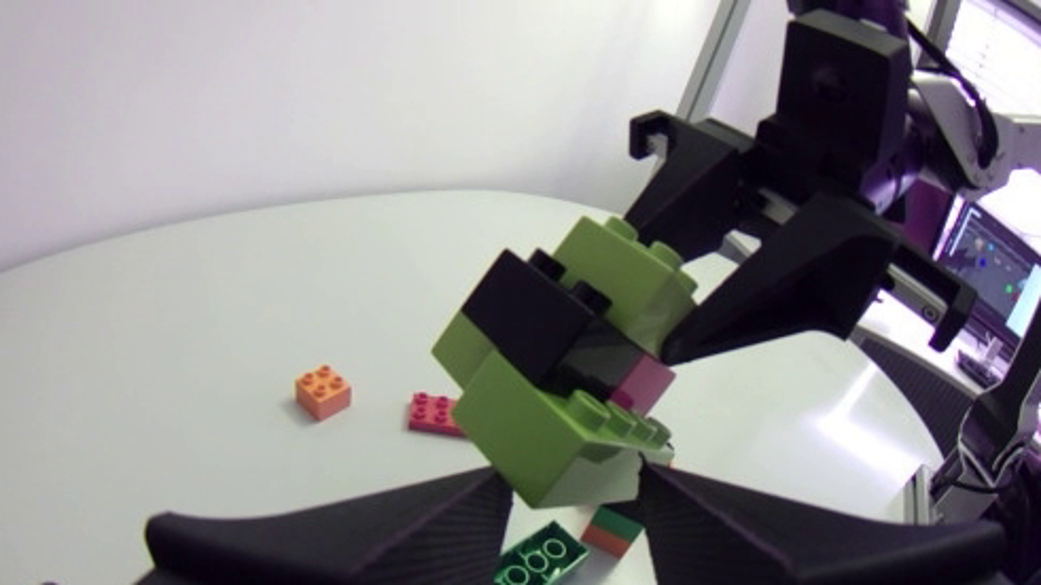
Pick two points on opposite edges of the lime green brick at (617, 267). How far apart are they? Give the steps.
True span ≈ 3.6 cm
Endpoints: (572, 232), (682, 318)
Apparent span = √((682 − 572)² + (318 − 232)²) = 140 px
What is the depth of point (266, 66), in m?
0.46
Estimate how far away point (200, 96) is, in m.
0.40
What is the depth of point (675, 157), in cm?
16.0
